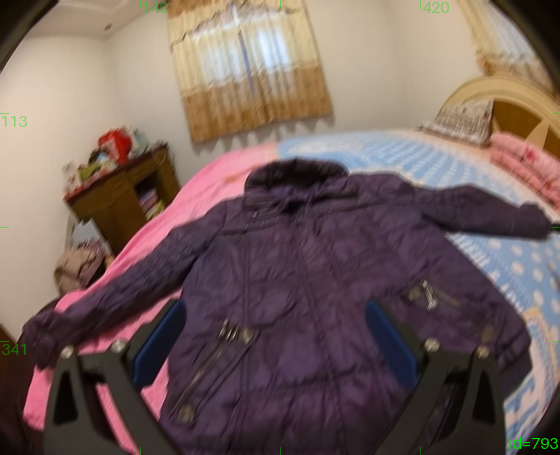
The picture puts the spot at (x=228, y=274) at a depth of 0.28 m.
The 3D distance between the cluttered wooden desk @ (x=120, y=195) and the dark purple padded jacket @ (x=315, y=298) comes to 1.59 m.
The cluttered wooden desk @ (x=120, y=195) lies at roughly 1.24 m from the camera.
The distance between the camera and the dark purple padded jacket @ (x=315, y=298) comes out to 0.22 m.
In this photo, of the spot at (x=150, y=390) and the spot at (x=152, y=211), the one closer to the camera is the spot at (x=150, y=390).
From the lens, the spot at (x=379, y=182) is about 0.39 m away.
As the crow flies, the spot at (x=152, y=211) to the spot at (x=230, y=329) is 1.88 m.
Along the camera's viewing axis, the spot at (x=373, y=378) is 0.13 m out.
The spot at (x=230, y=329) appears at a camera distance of 0.21 m.
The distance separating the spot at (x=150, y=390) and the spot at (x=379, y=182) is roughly 0.51 m.
